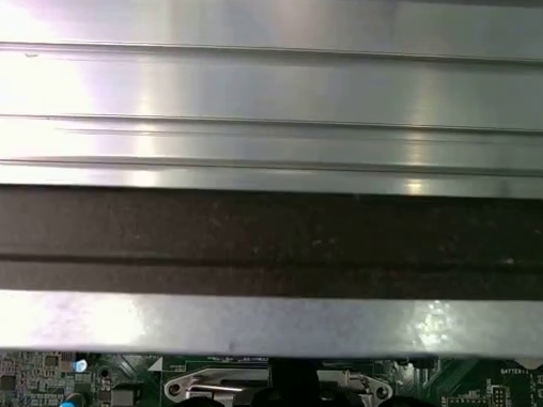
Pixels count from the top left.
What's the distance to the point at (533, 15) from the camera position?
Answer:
23.6 cm.
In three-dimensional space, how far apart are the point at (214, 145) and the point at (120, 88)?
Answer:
6.0 cm.
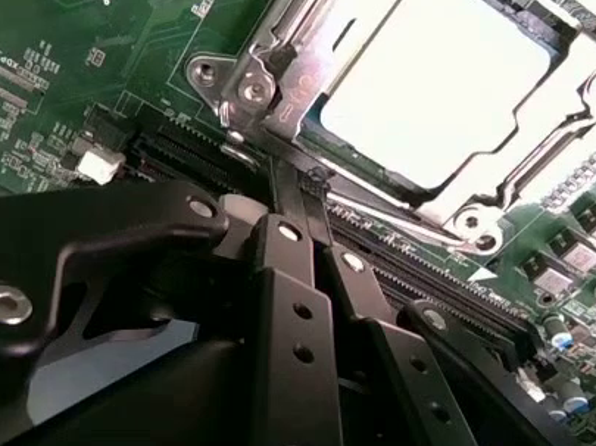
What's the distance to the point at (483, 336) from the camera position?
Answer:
19.3 cm.
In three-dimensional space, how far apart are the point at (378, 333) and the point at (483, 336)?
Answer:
10.5 cm.
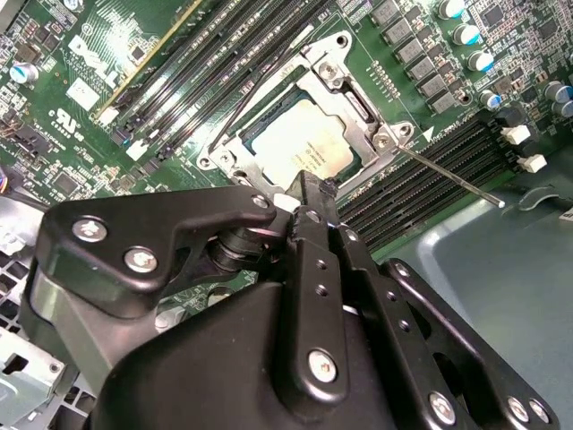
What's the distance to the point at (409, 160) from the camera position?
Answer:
19.4 cm.
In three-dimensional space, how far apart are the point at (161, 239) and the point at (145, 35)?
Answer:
13.3 cm.
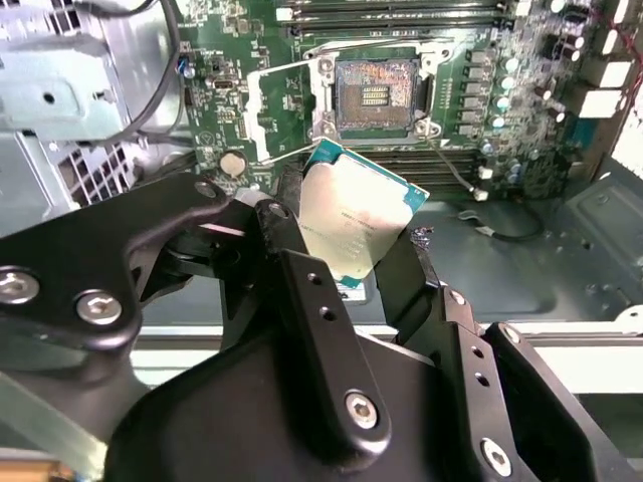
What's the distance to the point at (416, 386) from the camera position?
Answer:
8.3 cm.
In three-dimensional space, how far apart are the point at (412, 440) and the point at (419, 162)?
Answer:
27.7 cm.
